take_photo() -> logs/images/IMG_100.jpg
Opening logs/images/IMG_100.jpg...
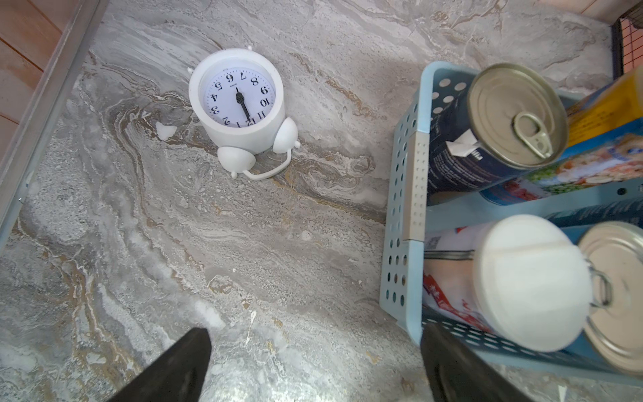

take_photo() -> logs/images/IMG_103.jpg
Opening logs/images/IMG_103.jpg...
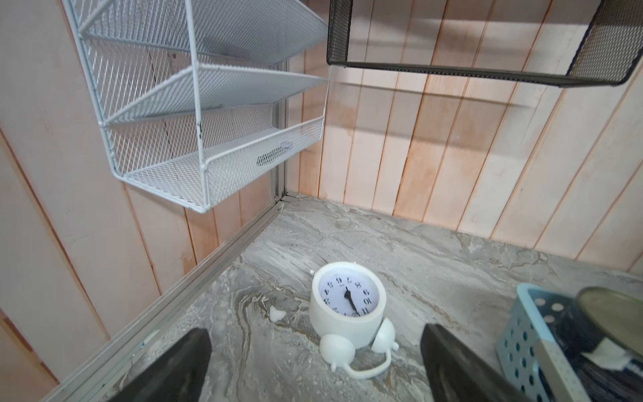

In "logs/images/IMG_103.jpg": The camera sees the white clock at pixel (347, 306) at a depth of 25.7cm.
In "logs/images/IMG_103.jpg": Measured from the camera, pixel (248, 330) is 25.5cm away.
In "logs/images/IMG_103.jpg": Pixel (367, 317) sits 23.2cm from the camera.
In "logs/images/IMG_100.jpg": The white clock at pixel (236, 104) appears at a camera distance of 21.9cm.
